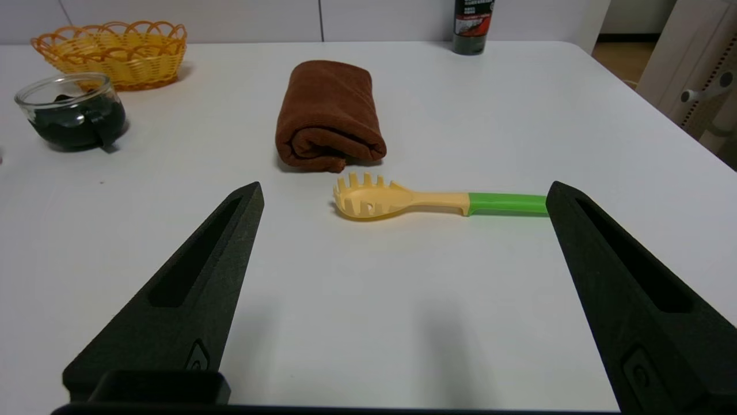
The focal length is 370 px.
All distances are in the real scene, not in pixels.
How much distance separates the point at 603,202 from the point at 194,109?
42.6 cm

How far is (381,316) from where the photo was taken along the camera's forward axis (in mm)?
222

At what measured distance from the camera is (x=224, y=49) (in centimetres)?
58.0

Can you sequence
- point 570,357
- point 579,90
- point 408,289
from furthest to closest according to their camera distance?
point 579,90
point 408,289
point 570,357

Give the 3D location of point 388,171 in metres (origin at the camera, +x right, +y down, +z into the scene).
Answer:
(0.015, -0.034, 0.336)

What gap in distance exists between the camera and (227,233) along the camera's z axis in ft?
0.30

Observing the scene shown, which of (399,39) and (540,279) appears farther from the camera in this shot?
(399,39)

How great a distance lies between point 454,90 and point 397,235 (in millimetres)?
259

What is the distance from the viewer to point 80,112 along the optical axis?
1.114 feet

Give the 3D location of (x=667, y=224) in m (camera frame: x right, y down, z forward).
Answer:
(0.224, 0.011, 0.280)

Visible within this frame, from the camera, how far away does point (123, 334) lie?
2.59 inches

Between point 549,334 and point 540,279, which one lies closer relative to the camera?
point 549,334

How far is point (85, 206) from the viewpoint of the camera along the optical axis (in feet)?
0.99

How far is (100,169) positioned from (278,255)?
214 millimetres

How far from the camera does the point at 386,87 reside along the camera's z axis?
0.47 m

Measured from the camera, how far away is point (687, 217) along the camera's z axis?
286 mm

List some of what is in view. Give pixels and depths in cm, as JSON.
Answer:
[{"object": "towel", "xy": [329, 114], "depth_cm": 30.3}]

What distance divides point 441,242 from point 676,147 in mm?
276
